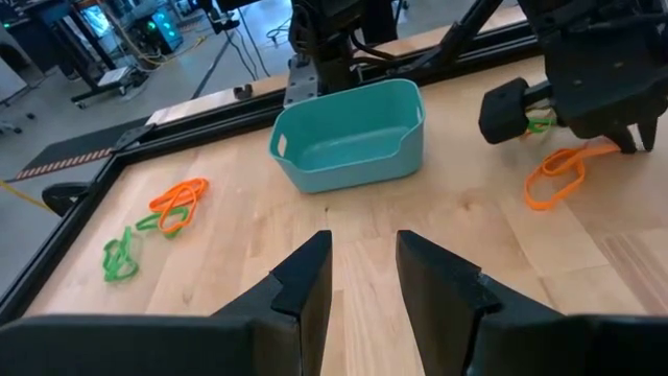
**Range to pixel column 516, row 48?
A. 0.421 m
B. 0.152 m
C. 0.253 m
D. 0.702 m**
A. 0.421 m

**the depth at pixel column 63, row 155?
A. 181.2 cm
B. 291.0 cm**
B. 291.0 cm

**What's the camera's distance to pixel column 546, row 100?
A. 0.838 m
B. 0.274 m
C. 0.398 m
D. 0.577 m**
B. 0.274 m

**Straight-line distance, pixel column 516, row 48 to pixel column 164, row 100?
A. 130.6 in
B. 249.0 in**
A. 130.6 in

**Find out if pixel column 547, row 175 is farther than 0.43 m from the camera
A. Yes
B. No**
B. No

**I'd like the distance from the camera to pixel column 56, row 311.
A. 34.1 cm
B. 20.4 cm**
A. 34.1 cm

